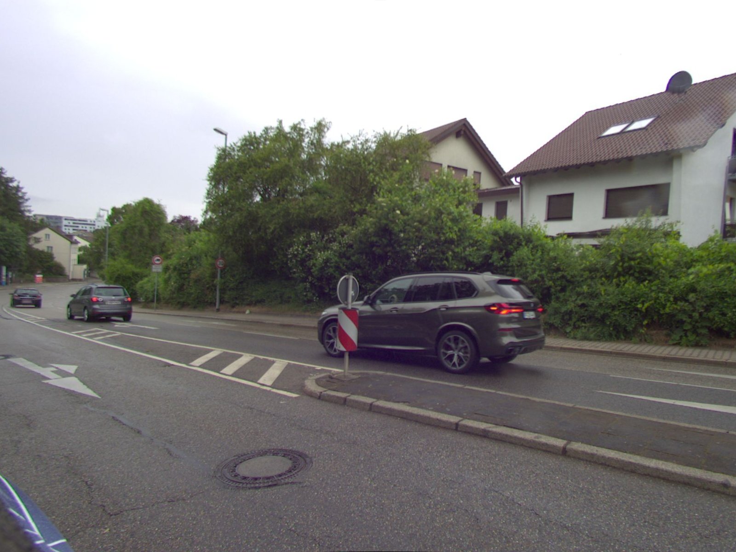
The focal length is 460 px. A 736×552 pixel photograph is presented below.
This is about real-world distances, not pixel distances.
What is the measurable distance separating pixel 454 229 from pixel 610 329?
597 centimetres

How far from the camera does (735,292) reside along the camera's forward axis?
10.6 m

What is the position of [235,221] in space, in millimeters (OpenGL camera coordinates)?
(-6512, 2630, -22912)

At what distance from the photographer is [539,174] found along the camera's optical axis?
2500 centimetres

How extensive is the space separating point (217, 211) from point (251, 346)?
1341cm

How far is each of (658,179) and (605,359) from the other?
13.4 meters

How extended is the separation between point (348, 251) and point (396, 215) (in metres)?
2.88

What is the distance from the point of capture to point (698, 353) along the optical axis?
10.1m

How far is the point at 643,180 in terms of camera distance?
66.0ft

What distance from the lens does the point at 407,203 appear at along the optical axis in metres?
18.0

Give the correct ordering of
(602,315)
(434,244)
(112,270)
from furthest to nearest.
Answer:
(112,270) > (434,244) > (602,315)

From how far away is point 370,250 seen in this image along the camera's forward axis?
18.7 meters

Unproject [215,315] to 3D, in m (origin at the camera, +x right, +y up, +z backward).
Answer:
(-8.48, -2.17, -25.97)

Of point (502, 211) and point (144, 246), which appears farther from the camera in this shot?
point (144, 246)

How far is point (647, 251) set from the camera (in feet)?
40.8

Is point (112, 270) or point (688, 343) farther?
point (112, 270)

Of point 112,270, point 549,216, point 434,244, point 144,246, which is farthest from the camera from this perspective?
point 144,246

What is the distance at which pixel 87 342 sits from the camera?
12618 mm

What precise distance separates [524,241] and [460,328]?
869cm

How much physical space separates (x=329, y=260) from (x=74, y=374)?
485 inches

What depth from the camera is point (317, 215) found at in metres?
19.8

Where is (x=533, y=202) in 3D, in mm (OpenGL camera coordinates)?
(9244, 4003, -25261)

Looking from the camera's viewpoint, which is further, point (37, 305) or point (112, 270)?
point (112, 270)
